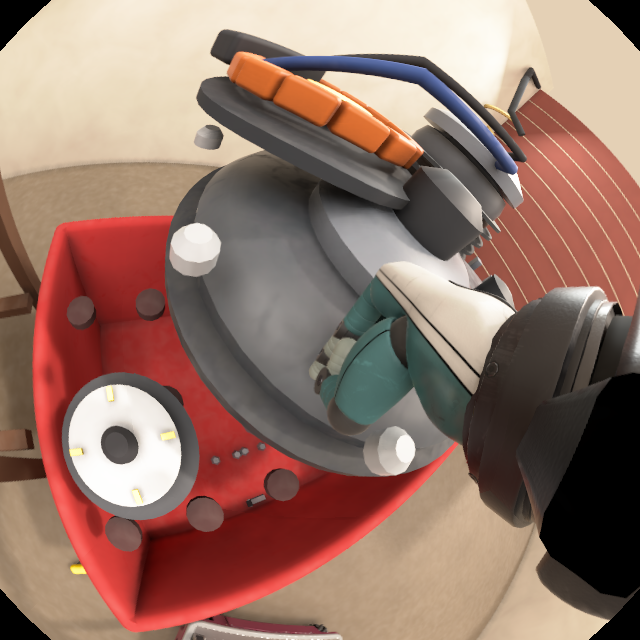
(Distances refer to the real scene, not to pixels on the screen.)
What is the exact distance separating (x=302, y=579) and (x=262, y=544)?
20.18 inches

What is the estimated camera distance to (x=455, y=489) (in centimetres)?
112.1

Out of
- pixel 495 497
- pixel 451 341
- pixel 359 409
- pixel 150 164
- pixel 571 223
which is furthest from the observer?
pixel 571 223

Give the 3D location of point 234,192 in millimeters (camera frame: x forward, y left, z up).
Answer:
(246, 96, 143)

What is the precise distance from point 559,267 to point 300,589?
2.875m

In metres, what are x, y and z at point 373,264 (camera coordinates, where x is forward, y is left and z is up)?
(0.220, -0.048, 0.050)

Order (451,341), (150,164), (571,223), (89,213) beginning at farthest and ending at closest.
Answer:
(571,223) > (150,164) > (89,213) > (451,341)

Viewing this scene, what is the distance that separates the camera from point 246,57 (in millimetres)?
140

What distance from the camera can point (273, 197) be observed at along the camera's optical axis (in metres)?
0.261

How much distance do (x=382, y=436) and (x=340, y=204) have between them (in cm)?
21.4

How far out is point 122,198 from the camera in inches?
35.76

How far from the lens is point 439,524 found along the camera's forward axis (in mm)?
946

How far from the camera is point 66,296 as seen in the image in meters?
0.335

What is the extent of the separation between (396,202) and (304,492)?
0.808m

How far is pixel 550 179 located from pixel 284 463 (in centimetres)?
300.2

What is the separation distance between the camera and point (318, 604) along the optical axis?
51.3 centimetres

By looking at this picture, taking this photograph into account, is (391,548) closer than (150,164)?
Yes

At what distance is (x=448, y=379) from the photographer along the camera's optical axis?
0.190ft

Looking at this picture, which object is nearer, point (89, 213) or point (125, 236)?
point (125, 236)

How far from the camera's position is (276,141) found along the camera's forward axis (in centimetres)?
16.4

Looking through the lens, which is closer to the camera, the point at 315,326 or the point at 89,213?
the point at 315,326

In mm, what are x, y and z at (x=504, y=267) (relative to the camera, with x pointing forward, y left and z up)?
(1991, -1828, 520)

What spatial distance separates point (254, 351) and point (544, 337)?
19.6cm
